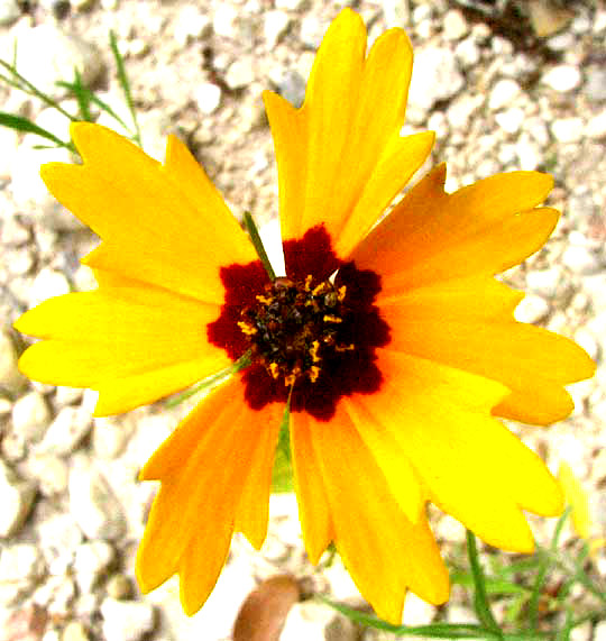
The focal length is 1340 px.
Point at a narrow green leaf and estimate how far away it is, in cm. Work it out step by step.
Pixel: (415, 629)
Edges: (317, 597), (498, 638)
Apparent span = sqrt((498 - 317)^2 + (638 - 597)^2) = 186 px
Real span: about 1.3 cm
Distance from the camera = focal length * real span / apparent span = 1340 * 1.3 / 186 = 9.4 cm
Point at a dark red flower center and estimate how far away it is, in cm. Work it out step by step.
Pixel: (302, 327)
Edges: (257, 262), (349, 394)
Apparent span = sqrt((349 - 257)^2 + (394 - 262)^2) = 161 px
Real span: about 1.1 cm
Distance from the camera = focal length * real span / apparent span = 1340 * 1.1 / 161 = 9.2 cm
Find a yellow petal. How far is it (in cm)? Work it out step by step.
Pixel: (346, 135)
Edges: (339, 254), (359, 18)
Apparent span = sqrt((359 - 339)^2 + (254 - 18)^2) = 237 px
Real span: about 1.5 cm
Distance from the camera = focal length * real span / apparent span = 1340 * 1.5 / 237 = 8.5 cm
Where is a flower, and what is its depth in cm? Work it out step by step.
Pixel: (317, 337)
Edges: (74, 126), (532, 539)
Apparent span = sqrt((532 - 74)^2 + (539 - 126)^2) = 617 px
Real span: about 3.9 cm
Distance from the camera = focal length * real span / apparent span = 1340 * 3.9 / 617 = 8.5 cm
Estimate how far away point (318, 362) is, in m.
0.087
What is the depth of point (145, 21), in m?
0.131
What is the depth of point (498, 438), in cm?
8.3
